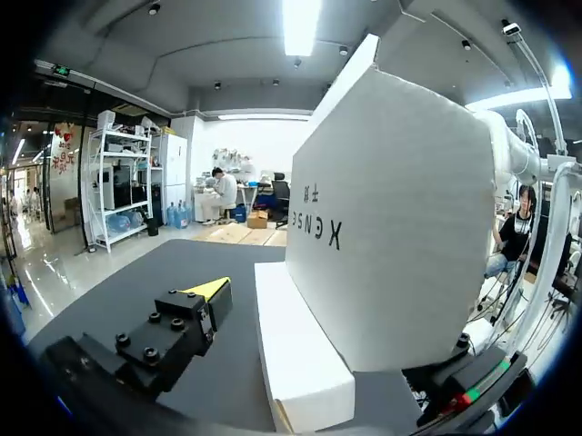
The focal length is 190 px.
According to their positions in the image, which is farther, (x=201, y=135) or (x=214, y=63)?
(x=201, y=135)

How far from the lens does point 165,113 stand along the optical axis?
144.42 inches

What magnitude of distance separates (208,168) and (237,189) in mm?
1180

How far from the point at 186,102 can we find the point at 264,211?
142.36 inches

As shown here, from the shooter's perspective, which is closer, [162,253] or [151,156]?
[162,253]

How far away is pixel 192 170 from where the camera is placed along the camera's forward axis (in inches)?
166.21

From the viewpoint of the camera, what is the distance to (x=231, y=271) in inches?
19.91

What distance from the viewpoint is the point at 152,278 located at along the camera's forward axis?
1.295 feet

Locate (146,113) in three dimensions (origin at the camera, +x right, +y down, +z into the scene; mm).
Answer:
(-3725, -2558, 3342)

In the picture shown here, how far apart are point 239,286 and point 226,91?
513.8cm

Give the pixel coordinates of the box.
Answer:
(391,227)

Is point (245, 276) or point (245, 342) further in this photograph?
point (245, 276)

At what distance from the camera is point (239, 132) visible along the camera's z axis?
184.78 inches

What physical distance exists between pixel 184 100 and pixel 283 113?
8.714ft

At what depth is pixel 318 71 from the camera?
3.21m

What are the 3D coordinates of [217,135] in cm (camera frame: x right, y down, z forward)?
(-205.4, -212.3, 468.9)

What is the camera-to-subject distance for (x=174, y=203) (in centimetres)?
362.9

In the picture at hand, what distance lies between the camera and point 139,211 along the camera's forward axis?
2.71 meters
